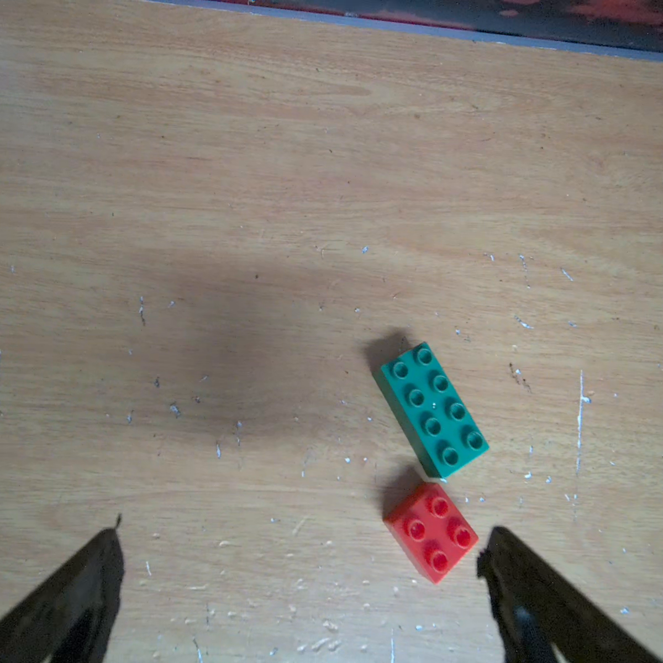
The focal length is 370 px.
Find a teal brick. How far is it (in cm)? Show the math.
Pixel: (417, 388)
Edges: (402, 428), (458, 396)
Size in the image = sqrt((458 - 402)^2 + (428 - 396)^2) = 64 px
Physical size ≈ 3.5 cm
Distance = focal length * physical size / size in the image = 370 * 3.5 / 64 = 20.2 cm
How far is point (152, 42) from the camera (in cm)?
30.0
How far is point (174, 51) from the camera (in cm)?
29.9
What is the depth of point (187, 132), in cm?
27.4
